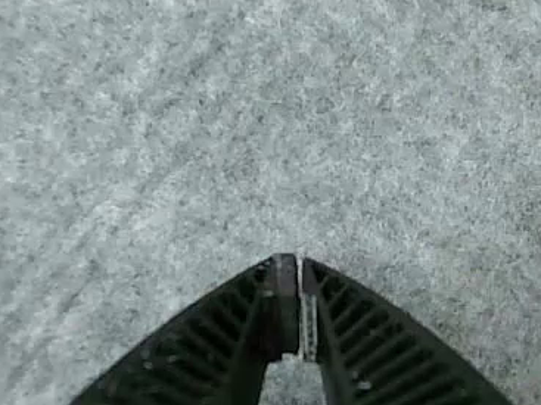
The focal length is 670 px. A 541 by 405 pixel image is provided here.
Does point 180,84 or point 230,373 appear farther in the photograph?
point 180,84

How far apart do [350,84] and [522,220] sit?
5.5cm

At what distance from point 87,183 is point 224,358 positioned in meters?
0.069

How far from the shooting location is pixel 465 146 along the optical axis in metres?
0.166

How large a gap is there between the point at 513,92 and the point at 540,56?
13mm

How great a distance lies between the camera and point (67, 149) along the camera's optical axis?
0.158 meters

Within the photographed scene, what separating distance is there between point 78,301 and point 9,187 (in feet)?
0.099

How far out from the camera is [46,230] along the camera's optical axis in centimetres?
15.4

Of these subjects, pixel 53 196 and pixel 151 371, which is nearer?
pixel 151 371

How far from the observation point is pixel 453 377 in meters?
0.094

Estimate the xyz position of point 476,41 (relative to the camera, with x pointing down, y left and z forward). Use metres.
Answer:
(-0.043, -0.055, 0.172)

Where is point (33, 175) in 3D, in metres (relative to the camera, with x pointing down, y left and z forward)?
(-0.006, 0.053, 0.156)

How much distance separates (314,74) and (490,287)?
0.068 meters

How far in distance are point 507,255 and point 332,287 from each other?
61 millimetres

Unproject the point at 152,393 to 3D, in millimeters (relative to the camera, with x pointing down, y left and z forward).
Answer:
(26, 16, 96)

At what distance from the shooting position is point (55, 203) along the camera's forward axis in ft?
0.509

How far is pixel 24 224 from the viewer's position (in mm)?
154

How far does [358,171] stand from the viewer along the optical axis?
0.163m

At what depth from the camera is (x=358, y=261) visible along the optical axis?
6.23 inches

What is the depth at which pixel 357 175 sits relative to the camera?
0.532ft

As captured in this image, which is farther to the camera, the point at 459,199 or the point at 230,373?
the point at 459,199
